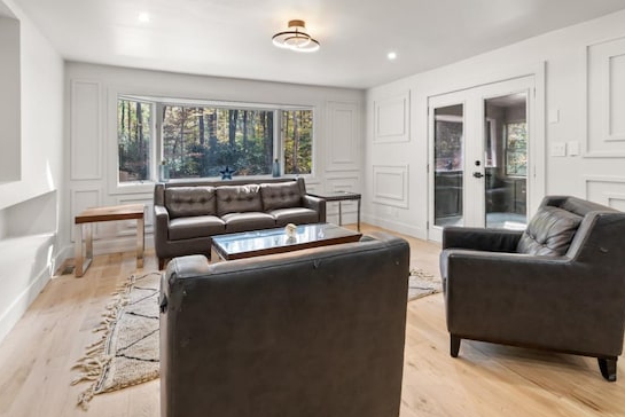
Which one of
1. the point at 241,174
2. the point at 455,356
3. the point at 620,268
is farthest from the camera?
the point at 241,174

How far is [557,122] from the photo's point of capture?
3.39 meters

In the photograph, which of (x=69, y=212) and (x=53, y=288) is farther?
(x=69, y=212)

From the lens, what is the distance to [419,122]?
5.09 metres

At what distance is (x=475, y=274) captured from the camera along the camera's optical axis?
1.93 metres

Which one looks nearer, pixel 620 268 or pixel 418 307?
pixel 620 268

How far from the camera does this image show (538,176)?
360cm

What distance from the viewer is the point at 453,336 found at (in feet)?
6.86

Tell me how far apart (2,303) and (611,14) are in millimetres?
4891

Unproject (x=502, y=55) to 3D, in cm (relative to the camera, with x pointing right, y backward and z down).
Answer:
(200, -388, -161)

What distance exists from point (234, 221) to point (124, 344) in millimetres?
1963

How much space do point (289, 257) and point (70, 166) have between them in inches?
172

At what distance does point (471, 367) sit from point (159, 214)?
10.3ft

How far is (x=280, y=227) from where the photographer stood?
4.37m

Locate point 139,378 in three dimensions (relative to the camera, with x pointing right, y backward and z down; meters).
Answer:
(-0.88, -1.96, 0.87)

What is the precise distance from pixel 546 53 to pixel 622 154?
120 centimetres

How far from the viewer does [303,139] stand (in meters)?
5.98

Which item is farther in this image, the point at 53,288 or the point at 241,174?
the point at 241,174

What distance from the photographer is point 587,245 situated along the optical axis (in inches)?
69.4

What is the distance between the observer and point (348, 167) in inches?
245

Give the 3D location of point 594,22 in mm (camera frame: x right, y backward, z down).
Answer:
(2365, -3062, -1561)

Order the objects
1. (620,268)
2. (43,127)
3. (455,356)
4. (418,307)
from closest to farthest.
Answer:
(620,268) < (455,356) < (418,307) < (43,127)

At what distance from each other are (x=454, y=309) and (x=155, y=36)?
3409mm
